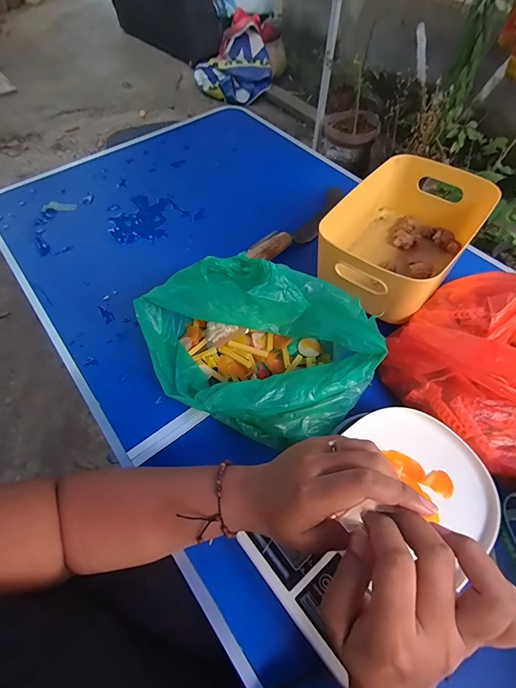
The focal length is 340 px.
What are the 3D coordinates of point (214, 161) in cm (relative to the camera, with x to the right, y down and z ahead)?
(-9.1, -37.8, 71.0)

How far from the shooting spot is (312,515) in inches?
8.89

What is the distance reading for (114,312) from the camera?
491 millimetres

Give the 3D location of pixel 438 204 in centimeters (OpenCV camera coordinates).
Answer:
(28.0, -21.7, 53.3)

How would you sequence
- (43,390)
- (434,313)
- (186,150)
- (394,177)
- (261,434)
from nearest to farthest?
1. (261,434)
2. (434,313)
3. (394,177)
4. (186,150)
5. (43,390)

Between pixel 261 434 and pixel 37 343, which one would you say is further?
pixel 37 343

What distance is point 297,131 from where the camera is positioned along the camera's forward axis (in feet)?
6.67

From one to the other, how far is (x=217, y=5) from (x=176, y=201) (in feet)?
7.48

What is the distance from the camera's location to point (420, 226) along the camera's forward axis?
0.56 m

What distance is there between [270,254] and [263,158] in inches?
12.47

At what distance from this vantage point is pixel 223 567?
1.073 feet

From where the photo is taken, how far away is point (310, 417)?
37.4cm

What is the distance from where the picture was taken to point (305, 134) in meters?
2.02

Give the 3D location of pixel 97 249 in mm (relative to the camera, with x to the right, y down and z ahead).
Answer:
(-262, -154, 558)

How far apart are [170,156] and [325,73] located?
3.794 ft

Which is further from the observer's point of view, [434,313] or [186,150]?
[186,150]

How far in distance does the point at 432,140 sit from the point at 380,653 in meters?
1.58

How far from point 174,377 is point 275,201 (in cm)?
47.1

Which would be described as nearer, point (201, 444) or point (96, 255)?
point (201, 444)

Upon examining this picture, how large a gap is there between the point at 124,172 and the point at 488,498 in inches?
30.31

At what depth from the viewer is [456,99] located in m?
1.22

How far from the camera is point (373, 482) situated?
8.38 inches

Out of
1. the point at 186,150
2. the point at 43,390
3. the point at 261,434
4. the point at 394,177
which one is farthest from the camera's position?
the point at 43,390
